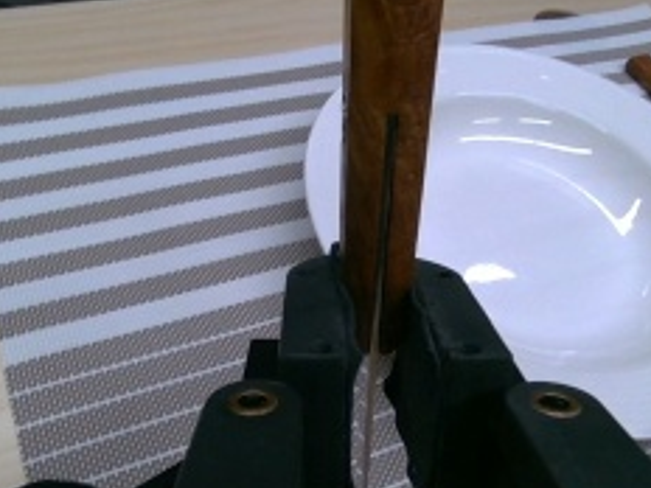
Estimate depth: the striped placemat located at [133, 197]. (Unit: centimeters) Leave out the unit. -> 27.2
Between the striped placemat located at [133, 197] and the wooden-handled knife located at [394, 99], what's the distance? (Unit: centimeters) Leave out the unit. -> 21.5
depth of the point at [545, 357]
(Unit: centimeters) Leave out the unit. -> 23.6
The white plate located at [582, 208] and the wooden-handled knife located at [394, 99]: which one is nearer to the camera? -> wooden-handled knife
Along the camera's depth axis, how much farther is the point at [26, 388] than the point at [405, 82]? (Unit: centimeters) Leave out the unit. -> 13.4
Give me the range from the camera to the point at [164, 180]. (Unit: centimeters) Leave out the unit. -> 28.0
Work out how far the point at [298, 304] is from the camera's viewpoint. (Unit: centimeters) Leave out the unit. -> 8.9
